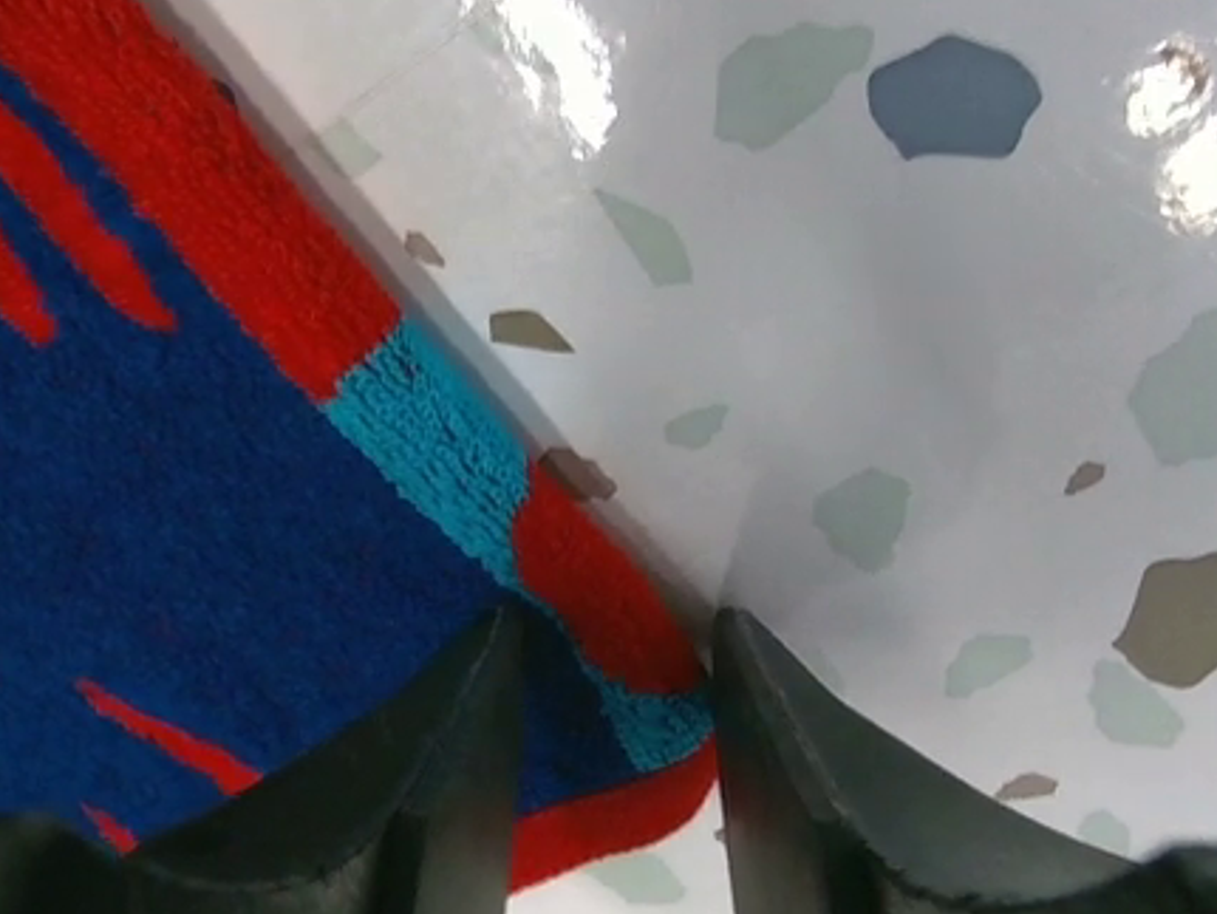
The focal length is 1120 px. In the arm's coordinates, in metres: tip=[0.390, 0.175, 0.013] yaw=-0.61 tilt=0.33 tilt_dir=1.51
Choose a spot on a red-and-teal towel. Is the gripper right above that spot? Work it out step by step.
Red-and-teal towel: at (103, 493)
Going straight down, the gripper lands at: (614, 629)
Offset right in the picture ≈ -0.070 m
Offset up in the picture ≈ 0.015 m
Picture right, in the arm's axes = (cos(yaw), sin(yaw)) = (cos(-0.61), sin(-0.61)) = (0.820, -0.573)
Picture up, in the arm's axes = (-sin(yaw), cos(yaw)) = (0.573, 0.820)
Move = offset right × picture right + offset up × picture up = -0.070 × (0.820, -0.573) + 0.015 × (0.573, 0.820) = (-0.049, 0.052) m
Target = tip + move = (0.390, 0.175) + (-0.049, 0.052) = (0.341, 0.227) m
Distance to move = √((-0.049)² + 0.052²) = 0.071 m
Lined up (within 0.02 m)? 0.071 ≥ 0.02, so no
